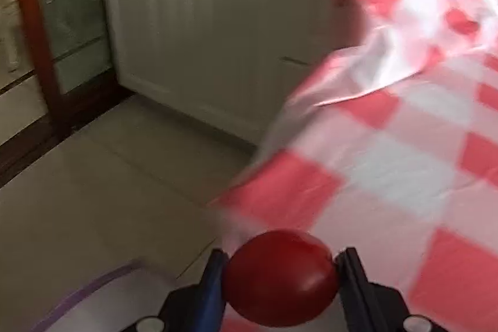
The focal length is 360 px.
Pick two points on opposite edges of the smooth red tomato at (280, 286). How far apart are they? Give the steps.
Actual size ≈ 3.3 cm
Endpoints: (280, 229), (280, 328)
Size in the image = 328 − 229 = 99 px
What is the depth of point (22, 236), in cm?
91.9
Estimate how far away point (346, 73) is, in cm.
26.2
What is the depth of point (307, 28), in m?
0.78
